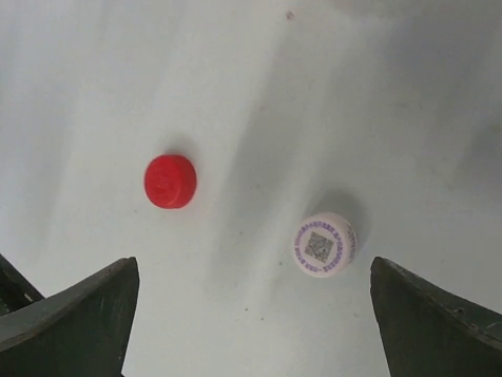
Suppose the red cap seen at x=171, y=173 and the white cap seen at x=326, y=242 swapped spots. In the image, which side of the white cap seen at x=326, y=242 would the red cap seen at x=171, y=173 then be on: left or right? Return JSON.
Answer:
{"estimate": "right"}
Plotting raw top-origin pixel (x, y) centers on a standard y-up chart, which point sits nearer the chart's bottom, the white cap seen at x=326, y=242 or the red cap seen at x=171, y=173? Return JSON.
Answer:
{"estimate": "the red cap"}
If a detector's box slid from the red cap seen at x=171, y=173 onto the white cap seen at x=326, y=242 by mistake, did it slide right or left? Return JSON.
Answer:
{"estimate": "right"}
